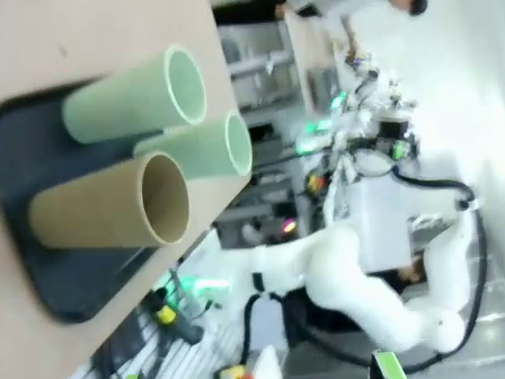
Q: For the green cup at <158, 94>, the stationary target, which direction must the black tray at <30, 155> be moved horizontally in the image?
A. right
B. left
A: A. right
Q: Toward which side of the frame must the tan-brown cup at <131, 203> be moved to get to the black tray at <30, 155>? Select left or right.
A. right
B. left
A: B. left
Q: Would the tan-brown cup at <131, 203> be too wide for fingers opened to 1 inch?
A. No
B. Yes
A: B. Yes
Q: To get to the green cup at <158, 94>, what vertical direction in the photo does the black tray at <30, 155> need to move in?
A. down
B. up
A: B. up
